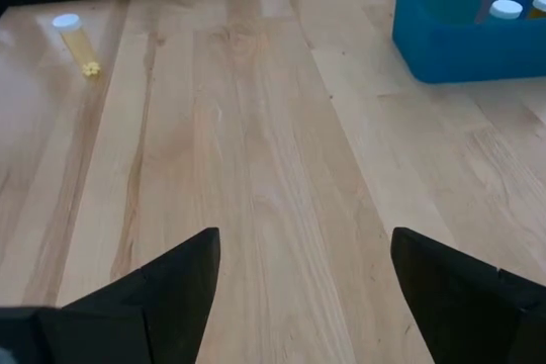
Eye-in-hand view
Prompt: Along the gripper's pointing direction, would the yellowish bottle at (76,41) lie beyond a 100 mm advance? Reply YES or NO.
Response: YES

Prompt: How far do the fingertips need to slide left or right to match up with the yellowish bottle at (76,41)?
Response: Left 0.218 m

